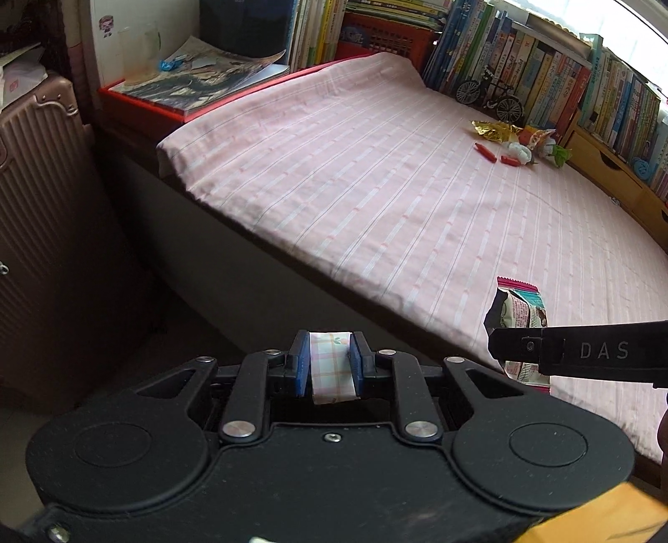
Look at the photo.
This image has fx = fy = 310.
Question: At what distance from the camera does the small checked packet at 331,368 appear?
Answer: About 13.2 cm

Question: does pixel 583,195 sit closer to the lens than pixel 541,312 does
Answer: No

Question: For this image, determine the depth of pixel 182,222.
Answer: About 50.2 cm

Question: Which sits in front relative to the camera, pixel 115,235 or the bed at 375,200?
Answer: The bed at 375,200

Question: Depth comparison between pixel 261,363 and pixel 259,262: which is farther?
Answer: Pixel 259,262

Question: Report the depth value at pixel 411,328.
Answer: About 25.5 cm

